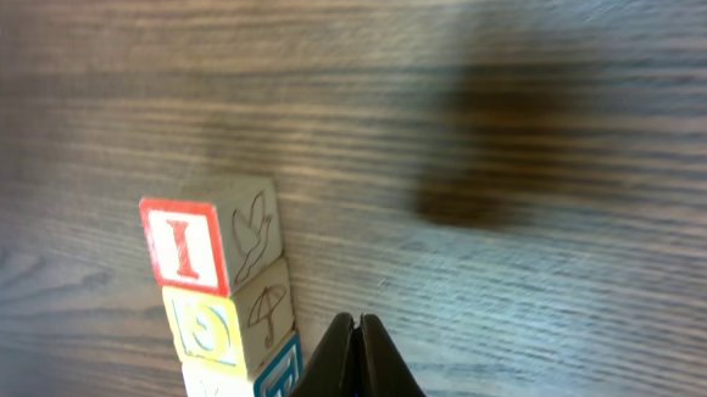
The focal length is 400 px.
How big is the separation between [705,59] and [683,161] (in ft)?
0.07

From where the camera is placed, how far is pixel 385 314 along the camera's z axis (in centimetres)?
13.5

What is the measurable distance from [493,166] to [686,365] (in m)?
0.07

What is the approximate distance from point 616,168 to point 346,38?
0.257 feet

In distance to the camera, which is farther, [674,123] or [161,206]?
[161,206]

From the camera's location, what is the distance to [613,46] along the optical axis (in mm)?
89

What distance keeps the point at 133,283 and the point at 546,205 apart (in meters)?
0.18

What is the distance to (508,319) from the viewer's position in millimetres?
119

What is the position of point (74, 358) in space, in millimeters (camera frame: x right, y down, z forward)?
(-159, 91, 225)

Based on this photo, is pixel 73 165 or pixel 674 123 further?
pixel 73 165

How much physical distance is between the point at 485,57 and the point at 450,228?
4.8 cm

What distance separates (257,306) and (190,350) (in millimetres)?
29

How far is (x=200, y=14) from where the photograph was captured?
0.416ft

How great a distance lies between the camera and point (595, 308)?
10.9 centimetres

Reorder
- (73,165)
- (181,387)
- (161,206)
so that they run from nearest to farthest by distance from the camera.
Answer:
(161,206)
(73,165)
(181,387)

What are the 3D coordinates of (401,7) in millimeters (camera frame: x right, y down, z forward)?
(13, -51, 104)

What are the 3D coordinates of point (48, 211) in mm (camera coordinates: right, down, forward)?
(-149, 6, 192)

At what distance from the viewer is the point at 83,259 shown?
0.633ft

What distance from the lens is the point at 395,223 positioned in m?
0.12

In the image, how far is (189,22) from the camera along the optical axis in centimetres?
12.9

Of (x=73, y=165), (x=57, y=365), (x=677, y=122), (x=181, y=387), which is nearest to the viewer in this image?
(x=677, y=122)

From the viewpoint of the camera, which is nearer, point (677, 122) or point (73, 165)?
point (677, 122)

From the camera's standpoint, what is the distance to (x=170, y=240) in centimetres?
12.0
